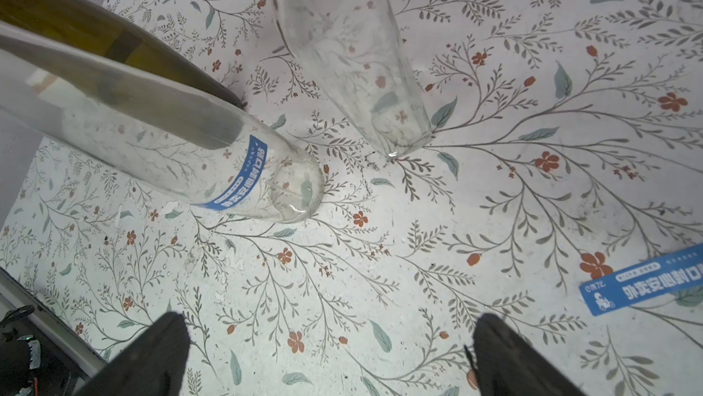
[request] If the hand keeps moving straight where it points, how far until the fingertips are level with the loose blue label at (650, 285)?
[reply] Around 94 mm to go.
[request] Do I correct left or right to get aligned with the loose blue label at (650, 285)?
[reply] right
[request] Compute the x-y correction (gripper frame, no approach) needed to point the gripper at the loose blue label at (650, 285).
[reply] It's 217 mm right and 83 mm down.
